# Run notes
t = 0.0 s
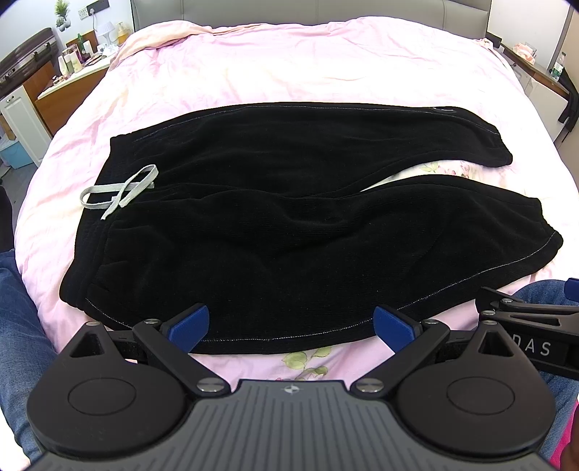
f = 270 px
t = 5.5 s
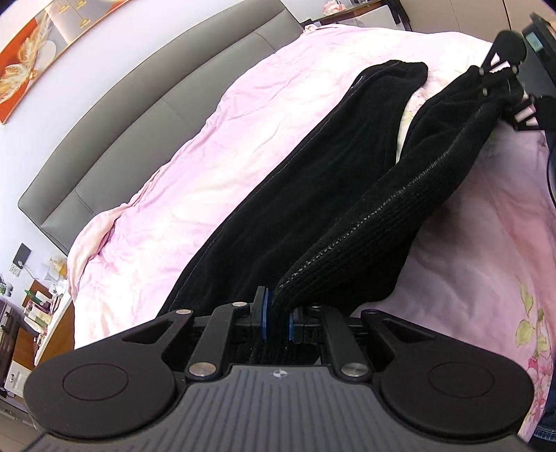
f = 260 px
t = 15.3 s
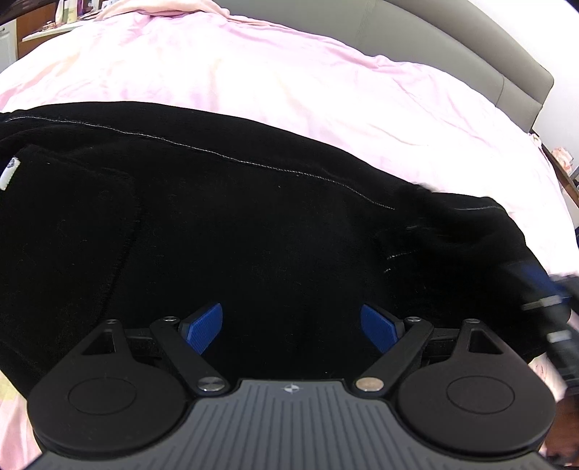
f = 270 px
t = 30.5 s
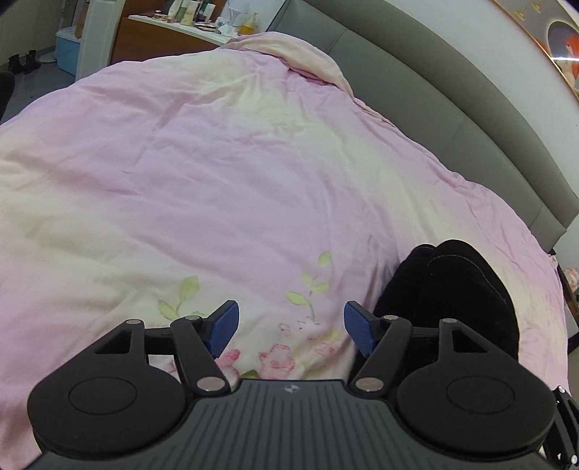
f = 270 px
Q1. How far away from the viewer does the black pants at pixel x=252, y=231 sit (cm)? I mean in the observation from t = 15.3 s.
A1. 20.2 centimeters

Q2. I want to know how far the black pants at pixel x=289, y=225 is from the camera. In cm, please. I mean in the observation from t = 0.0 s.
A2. 36.0 centimeters

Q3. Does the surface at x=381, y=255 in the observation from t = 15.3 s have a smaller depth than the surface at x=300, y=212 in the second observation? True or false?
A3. true

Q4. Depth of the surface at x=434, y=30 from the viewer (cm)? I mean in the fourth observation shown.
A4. 80.1 centimeters

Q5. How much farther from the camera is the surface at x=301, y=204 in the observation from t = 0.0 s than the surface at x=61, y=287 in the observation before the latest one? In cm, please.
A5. 25.0 centimeters

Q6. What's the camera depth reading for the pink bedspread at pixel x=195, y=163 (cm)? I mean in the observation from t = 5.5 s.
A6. 77.9 centimeters

